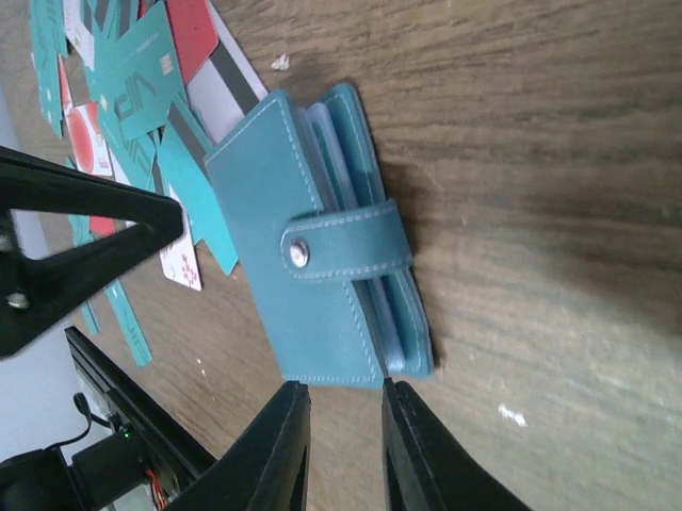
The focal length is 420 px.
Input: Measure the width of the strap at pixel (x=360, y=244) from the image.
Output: ~0.022 m
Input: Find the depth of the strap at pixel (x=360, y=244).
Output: ~0.127 m
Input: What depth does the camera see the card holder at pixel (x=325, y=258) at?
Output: ~0.134 m
